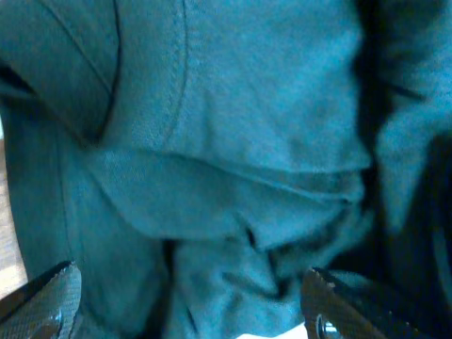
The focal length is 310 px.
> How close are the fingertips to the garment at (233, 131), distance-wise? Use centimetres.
about 5.5 centimetres
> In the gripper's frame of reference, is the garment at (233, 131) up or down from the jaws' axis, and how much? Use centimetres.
up: 3.5 centimetres
